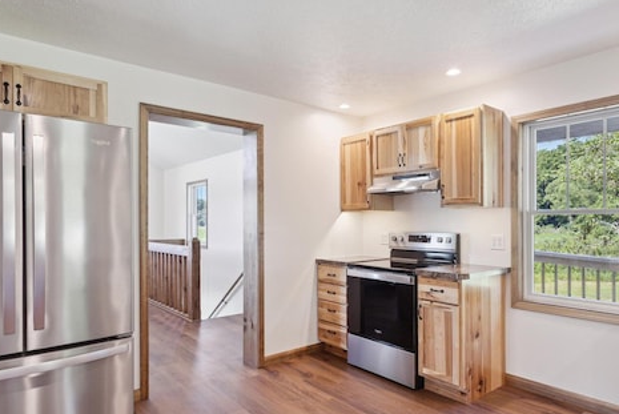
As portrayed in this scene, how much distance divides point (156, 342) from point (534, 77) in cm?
461

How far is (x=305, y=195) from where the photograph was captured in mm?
4132

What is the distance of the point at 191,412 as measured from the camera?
2880mm

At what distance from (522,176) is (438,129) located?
781 millimetres

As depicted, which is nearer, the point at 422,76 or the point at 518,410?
the point at 518,410

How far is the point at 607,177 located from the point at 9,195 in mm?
3577

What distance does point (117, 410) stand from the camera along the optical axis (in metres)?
2.21

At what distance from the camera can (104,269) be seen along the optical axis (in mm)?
2219

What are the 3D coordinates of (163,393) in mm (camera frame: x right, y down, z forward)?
(-1149, 1482, 3229)

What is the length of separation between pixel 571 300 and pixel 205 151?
5.89m

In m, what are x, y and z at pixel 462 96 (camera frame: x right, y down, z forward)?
(1.38, -0.98, 3.57)

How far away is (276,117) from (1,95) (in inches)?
81.6

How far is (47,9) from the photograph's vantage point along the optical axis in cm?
245

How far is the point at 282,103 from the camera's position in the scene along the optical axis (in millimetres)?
4024

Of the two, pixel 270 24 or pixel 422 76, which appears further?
pixel 422 76

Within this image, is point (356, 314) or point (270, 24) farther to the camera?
point (356, 314)

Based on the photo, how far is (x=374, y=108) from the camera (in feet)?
14.0

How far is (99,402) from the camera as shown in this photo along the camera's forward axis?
2153 millimetres

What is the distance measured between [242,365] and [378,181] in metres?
2.18

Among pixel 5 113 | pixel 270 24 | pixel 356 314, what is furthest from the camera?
pixel 356 314

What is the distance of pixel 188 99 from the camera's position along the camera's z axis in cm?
347

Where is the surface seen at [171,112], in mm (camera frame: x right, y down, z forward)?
(-1083, -742, 3360)

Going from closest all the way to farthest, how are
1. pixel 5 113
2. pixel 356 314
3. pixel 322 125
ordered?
pixel 5 113, pixel 356 314, pixel 322 125
